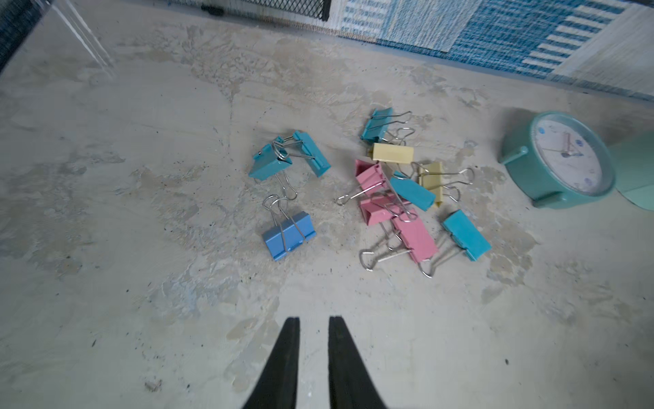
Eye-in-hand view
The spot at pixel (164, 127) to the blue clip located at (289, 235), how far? 18.8 centimeters.
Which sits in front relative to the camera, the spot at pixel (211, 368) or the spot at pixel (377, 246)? The spot at pixel (211, 368).
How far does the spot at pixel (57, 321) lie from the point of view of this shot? 19.1 centimeters.
